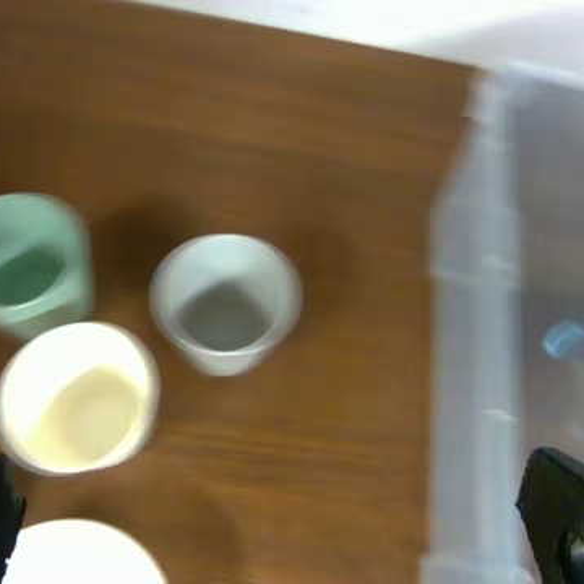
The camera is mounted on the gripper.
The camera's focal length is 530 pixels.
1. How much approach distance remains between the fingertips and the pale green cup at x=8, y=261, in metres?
Looks like 0.258 m.
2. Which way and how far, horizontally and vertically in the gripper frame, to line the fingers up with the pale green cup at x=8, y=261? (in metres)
The gripper should go 0.180 m left and 0.065 m down.
